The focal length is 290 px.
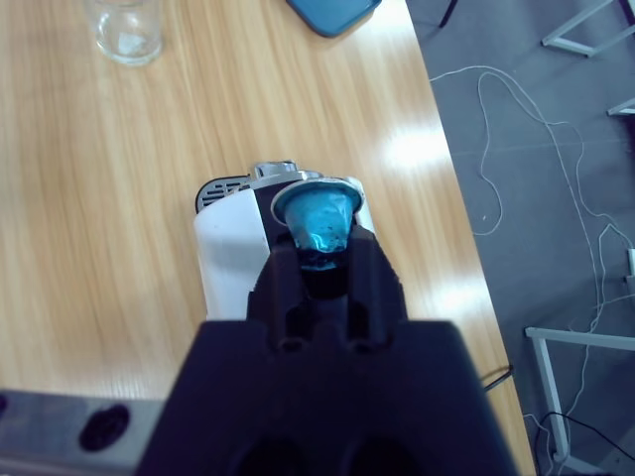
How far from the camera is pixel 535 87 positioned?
197.3 centimetres

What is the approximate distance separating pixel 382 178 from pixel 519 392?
1.687 meters

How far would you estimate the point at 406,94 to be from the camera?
477 mm

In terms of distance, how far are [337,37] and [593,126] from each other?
281.5 centimetres

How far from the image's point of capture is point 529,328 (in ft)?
5.207

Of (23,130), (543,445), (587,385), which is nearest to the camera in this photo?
(23,130)

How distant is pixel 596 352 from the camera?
1892 mm

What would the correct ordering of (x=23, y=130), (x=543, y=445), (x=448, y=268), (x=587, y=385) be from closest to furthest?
1. (x=23, y=130)
2. (x=448, y=268)
3. (x=543, y=445)
4. (x=587, y=385)

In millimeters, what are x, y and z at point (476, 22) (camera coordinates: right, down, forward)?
(946, -1438, 1813)

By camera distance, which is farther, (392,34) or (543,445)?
(543,445)

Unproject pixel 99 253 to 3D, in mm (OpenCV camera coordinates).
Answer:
(-219, 2, 284)

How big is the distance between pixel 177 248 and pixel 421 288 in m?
0.327

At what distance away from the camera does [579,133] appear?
7.014 ft

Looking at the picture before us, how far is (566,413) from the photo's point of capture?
1691mm

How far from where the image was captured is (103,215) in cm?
29.0

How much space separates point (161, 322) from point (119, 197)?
0.439 feet

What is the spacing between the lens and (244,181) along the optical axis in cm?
32.4

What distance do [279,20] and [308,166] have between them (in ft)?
0.689

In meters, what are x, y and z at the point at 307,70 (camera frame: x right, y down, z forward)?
(-0.026, -0.251, 0.408)

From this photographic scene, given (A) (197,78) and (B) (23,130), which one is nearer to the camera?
(B) (23,130)

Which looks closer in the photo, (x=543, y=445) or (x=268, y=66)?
(x=268, y=66)

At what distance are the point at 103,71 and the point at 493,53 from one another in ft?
7.438

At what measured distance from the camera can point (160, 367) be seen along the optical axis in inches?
11.46
